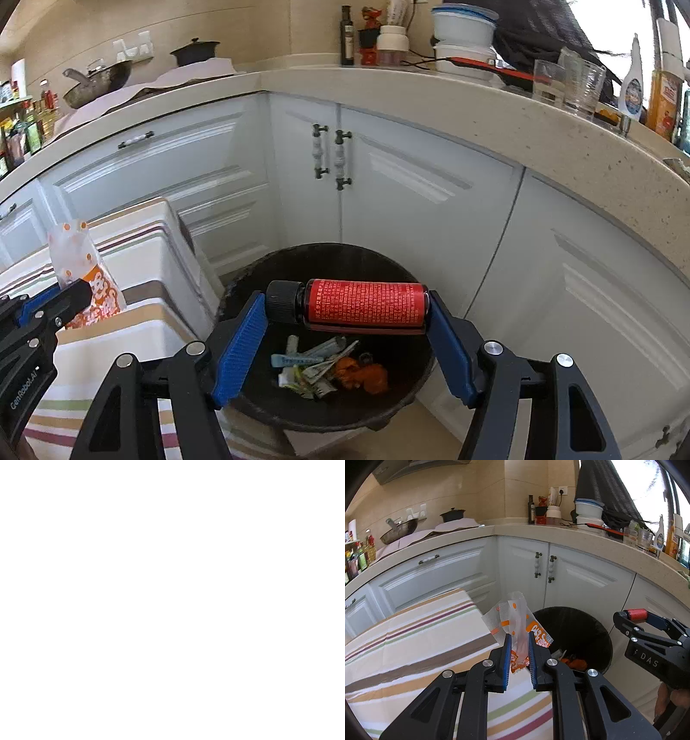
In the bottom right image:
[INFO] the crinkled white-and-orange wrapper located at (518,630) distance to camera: 12 centimetres
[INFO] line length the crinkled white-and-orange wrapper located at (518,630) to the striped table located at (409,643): 28 centimetres
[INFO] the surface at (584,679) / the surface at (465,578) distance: 79 centimetres
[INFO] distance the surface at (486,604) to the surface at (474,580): 22 centimetres
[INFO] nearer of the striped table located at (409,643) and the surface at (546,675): The surface at (546,675)
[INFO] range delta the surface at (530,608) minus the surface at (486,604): -18 centimetres
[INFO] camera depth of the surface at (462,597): 37 centimetres
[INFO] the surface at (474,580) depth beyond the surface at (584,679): 72 centimetres
